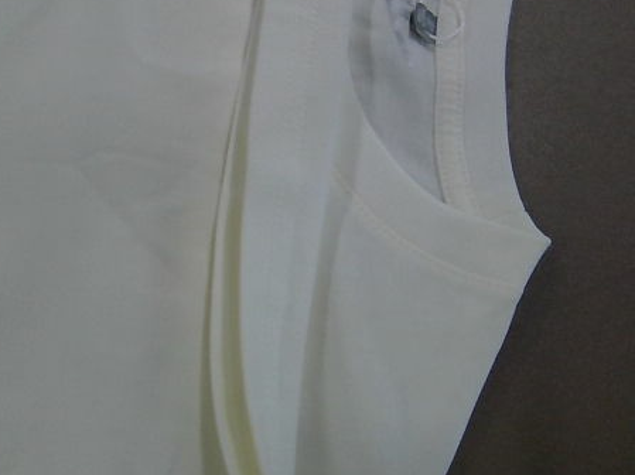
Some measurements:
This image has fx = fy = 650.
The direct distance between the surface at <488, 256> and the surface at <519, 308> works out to 2.1 cm.
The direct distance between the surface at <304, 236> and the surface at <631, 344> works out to 11.8 cm.
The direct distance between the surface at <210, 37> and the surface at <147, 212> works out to 7.4 cm.
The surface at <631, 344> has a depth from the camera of 23.2 cm.
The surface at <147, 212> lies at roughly 21.6 cm from the camera.
